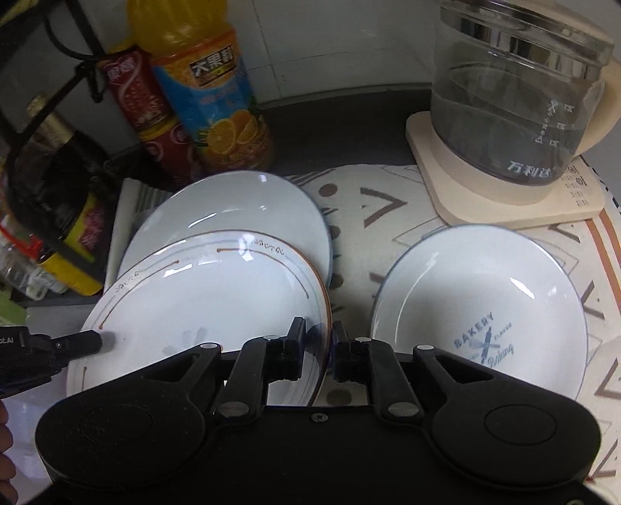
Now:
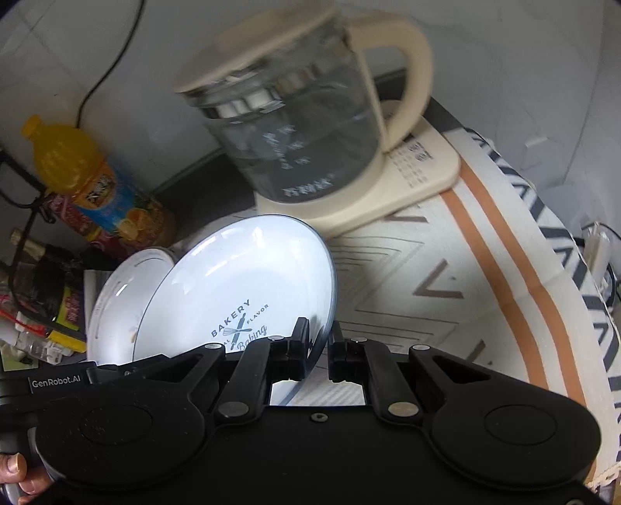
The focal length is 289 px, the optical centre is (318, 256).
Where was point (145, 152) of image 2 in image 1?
[270, 52]
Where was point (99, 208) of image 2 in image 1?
[201, 88]
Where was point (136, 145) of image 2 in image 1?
[263, 38]
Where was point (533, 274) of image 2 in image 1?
out of view
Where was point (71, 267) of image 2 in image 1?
[102, 170]
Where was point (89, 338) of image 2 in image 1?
[112, 280]
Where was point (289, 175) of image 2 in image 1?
[530, 150]
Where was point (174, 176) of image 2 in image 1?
[289, 96]
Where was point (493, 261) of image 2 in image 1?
[620, 293]
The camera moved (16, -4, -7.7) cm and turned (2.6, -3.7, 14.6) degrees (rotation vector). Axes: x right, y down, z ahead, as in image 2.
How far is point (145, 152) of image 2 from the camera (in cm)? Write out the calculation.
Match in image 1: (270, 52)
Lens distortion: too large to triangulate
Estimated depth ≈ 34.0 cm
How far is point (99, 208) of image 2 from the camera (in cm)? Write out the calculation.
Match in image 1: (201, 88)
Lens distortion: too large to triangulate
Estimated depth ≈ 28.1 cm
